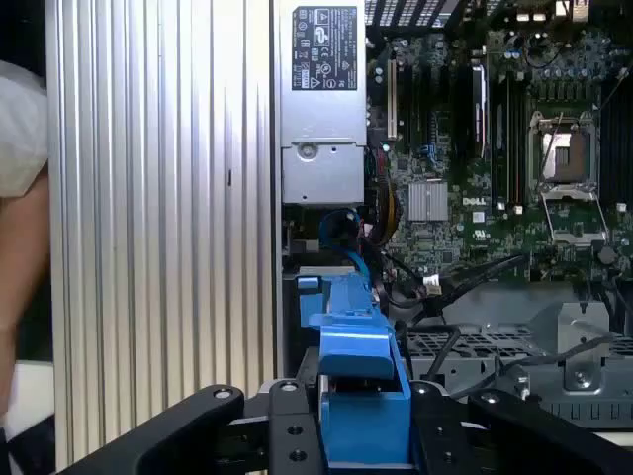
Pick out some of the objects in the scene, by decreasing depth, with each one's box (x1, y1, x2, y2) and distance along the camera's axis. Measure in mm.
- black cable: [596, 285, 624, 333]; 445 mm
- black cable: [386, 292, 422, 310]; 444 mm
- black cable: [545, 261, 592, 301]; 442 mm
- green computer motherboard: [384, 32, 633, 280]; 442 mm
- black cable: [395, 320, 415, 380]; 390 mm
- blue cable: [318, 209, 370, 282]; 372 mm
- black cable: [451, 334, 613, 399]; 339 mm
- black cable: [440, 253, 529, 308]; 305 mm
- black cable: [410, 297, 446, 326]; 276 mm

